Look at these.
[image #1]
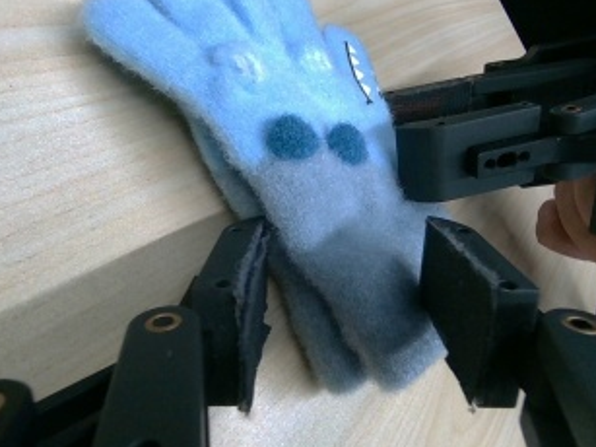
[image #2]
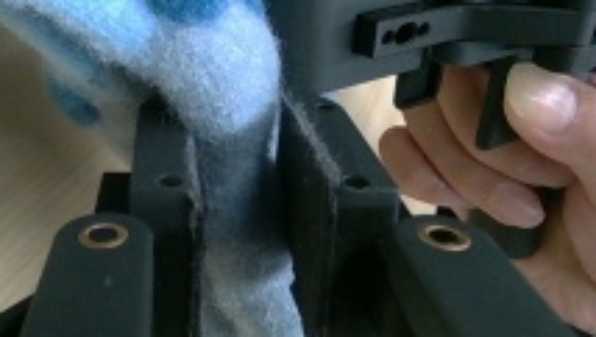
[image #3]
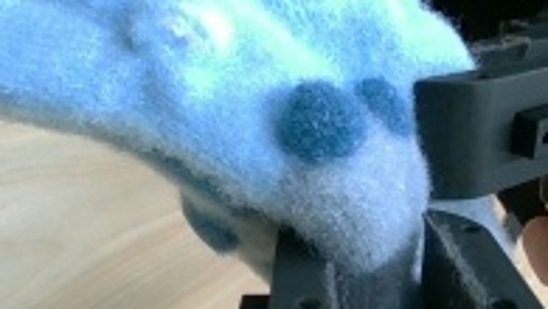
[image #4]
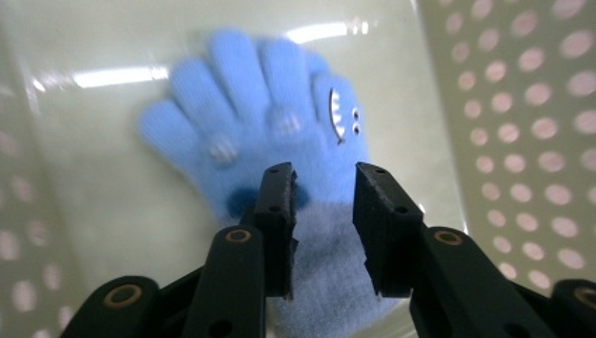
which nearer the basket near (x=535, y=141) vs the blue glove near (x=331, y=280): the blue glove
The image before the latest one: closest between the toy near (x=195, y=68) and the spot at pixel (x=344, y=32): the toy near (x=195, y=68)
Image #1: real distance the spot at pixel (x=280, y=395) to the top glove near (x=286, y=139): 6 centimetres
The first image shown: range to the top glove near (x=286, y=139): 10 centimetres
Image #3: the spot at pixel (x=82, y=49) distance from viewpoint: 8 centimetres
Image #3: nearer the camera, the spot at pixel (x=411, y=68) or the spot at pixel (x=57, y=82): the spot at pixel (x=57, y=82)
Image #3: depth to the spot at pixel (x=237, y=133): 8 centimetres
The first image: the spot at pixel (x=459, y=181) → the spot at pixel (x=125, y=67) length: 10 centimetres
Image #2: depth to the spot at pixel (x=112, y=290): 5 centimetres
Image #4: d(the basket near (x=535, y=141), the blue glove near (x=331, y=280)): 11 centimetres
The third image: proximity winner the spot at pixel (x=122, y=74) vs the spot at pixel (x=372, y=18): the spot at pixel (x=122, y=74)
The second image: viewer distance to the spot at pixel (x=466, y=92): 20 centimetres
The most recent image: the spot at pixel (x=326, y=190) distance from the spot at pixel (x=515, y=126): 10 centimetres
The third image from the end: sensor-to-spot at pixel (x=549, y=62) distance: 15 centimetres
